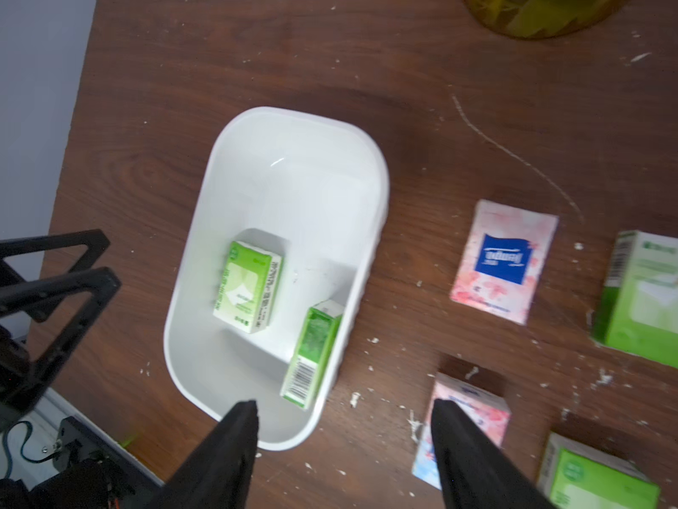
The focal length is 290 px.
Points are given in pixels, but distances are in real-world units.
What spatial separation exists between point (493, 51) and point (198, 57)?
0.33m

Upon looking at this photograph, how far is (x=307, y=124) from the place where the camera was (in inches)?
8.86

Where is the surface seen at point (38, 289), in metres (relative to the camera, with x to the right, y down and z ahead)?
(-0.169, 0.018, 0.154)

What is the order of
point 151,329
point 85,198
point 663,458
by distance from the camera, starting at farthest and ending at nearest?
point 85,198 > point 151,329 > point 663,458

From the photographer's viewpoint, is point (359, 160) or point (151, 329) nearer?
point (359, 160)

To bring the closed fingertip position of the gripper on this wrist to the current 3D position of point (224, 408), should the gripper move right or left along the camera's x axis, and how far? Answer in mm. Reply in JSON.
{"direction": "left", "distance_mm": 103}

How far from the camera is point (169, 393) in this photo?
34.0 centimetres

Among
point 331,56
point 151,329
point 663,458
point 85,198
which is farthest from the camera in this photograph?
point 85,198

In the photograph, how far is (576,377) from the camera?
21.8cm

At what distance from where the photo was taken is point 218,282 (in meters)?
0.29

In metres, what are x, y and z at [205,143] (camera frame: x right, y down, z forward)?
(-0.163, -0.126, 0.342)

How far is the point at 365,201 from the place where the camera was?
0.887 feet

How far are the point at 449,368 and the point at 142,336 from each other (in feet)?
1.20

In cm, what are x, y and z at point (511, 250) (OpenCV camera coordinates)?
(12.4, -0.2, 21.0)

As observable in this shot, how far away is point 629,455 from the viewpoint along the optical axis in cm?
20.7

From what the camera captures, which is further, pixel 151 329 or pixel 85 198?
pixel 85 198

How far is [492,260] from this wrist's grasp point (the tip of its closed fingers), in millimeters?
169

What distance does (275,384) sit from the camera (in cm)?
28.3

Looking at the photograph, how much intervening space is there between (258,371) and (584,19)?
0.39 m

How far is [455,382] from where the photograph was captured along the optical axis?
232mm

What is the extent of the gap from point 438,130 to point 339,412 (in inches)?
10.21

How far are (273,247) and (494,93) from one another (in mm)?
240

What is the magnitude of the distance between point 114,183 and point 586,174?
53.2cm

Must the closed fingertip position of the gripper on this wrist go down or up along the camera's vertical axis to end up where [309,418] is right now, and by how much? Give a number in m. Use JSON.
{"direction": "down", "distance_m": 0.063}

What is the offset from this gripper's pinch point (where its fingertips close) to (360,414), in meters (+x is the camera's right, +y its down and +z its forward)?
(0.018, 0.088, 0.172)

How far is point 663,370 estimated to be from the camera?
0.666ft
